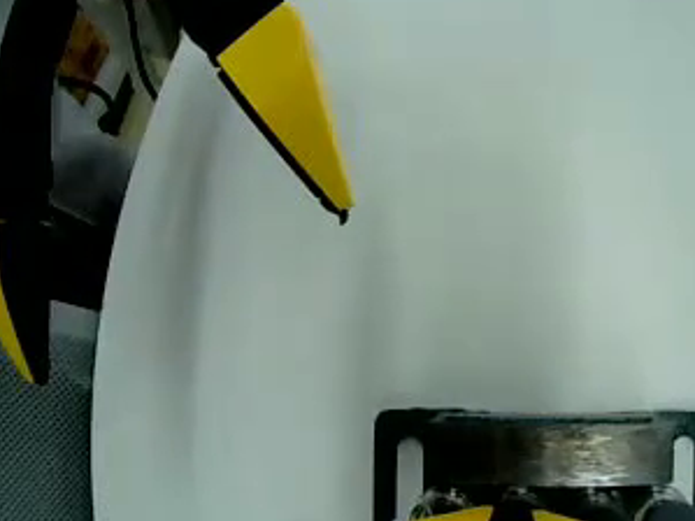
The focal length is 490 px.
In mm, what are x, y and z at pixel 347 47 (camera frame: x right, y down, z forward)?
(-6, -120, 264)

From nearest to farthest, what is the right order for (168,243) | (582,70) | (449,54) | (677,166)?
(677,166), (582,70), (449,54), (168,243)

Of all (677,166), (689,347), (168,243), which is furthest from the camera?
(168,243)

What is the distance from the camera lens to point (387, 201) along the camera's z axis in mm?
224

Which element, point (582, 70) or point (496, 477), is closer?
point (496, 477)

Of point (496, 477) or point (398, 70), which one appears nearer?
point (496, 477)

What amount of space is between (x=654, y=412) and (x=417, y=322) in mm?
103

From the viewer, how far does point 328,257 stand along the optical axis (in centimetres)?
22.7

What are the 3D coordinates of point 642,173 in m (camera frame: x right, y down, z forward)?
(0.127, -0.040, 0.186)

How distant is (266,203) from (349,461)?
129 mm

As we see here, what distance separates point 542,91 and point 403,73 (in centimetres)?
7.3

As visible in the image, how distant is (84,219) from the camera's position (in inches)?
13.25

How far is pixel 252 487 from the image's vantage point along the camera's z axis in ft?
0.69

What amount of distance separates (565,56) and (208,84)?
0.21 metres

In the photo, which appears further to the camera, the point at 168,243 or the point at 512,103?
the point at 168,243

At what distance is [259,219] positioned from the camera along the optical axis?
0.811 feet

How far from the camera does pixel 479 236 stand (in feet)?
0.67

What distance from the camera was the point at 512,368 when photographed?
183 mm

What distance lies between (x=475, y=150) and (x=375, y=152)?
1.90 inches

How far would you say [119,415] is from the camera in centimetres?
24.9

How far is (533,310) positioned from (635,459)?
3.13 inches

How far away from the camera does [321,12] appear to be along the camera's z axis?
11.11 inches

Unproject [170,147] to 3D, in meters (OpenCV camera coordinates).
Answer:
(-0.113, -0.068, 0.289)
